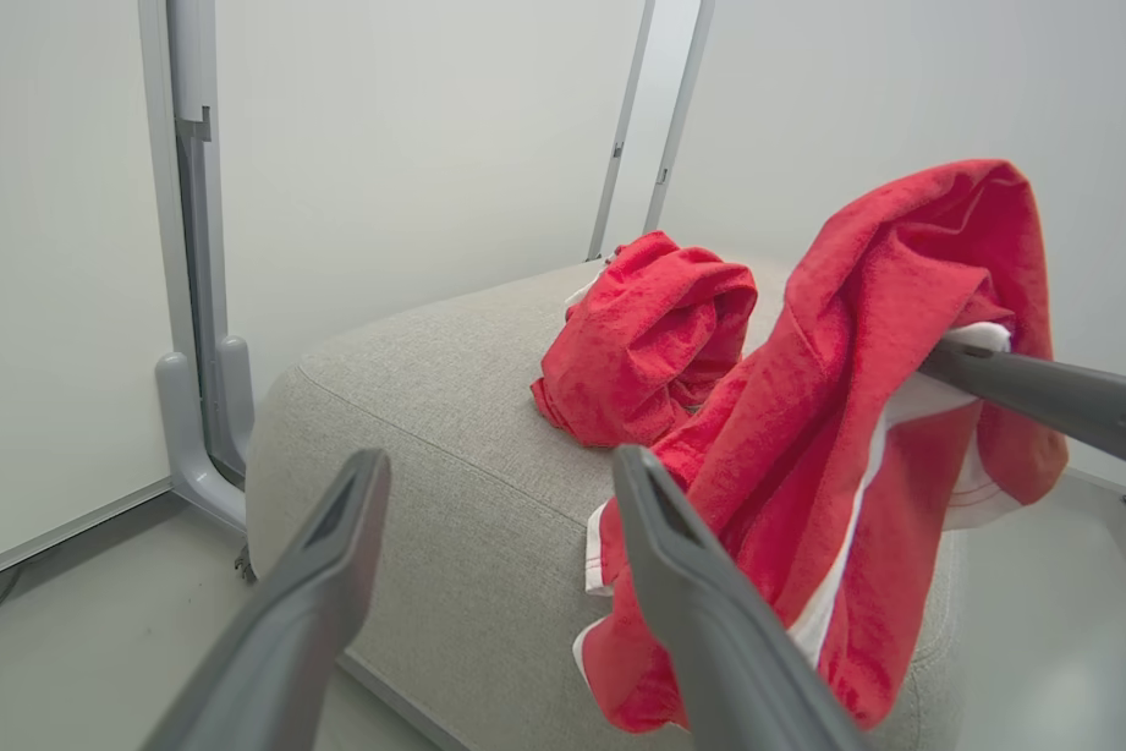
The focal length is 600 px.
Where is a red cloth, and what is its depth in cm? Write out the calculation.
Pixel: (636, 362)
Edge pixels: (569, 433), (718, 259)
Size in pixels = √((718 − 569)² + (433 − 259)²) = 229 px
Real size ≈ 14.2 cm
Distance = focal length × real size / size in pixels = 600 × 14.2 / 229 = 37.2 cm
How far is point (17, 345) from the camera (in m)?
0.536
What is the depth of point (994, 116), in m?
0.992
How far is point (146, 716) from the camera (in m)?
0.550
